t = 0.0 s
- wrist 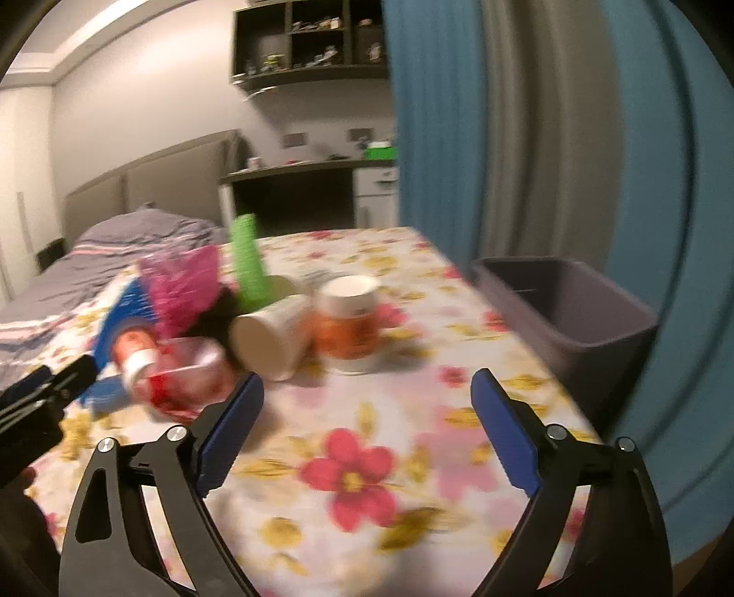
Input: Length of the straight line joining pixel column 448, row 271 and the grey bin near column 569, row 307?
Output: That's roughly 0.243 m.
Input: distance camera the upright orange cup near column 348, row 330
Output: About 0.241 m.
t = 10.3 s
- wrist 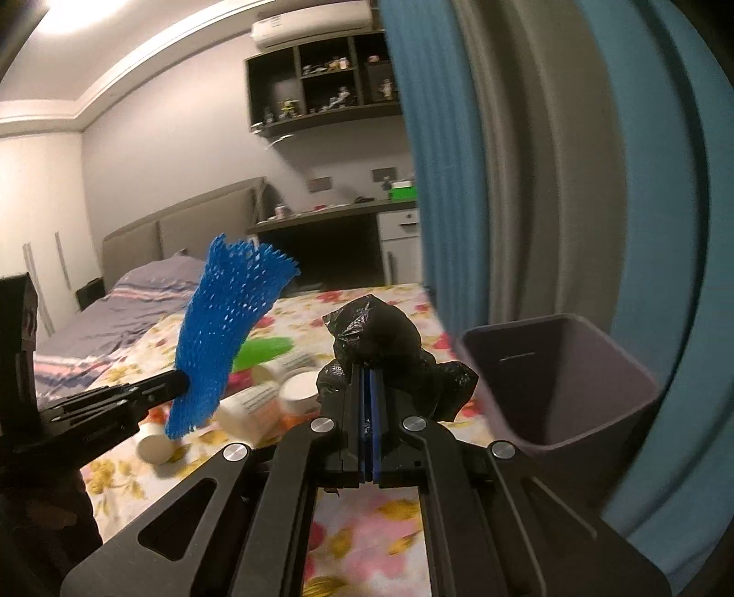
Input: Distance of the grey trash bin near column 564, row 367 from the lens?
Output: Looks like 0.385 m.
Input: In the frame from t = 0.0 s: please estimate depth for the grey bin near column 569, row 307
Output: That's 0.417 m.
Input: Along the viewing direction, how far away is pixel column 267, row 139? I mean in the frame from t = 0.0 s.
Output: Maybe 1.629 m.
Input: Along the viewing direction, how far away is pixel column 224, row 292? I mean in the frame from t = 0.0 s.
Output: 0.264 m or so.
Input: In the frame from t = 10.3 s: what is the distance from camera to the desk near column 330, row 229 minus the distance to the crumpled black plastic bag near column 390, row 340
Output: Estimated 1.491 m.
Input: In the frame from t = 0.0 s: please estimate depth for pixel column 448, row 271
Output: The camera is 0.454 m from pixel column 448, row 271.
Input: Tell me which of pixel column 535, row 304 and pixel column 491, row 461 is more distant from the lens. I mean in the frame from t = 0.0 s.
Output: Farther: pixel column 535, row 304
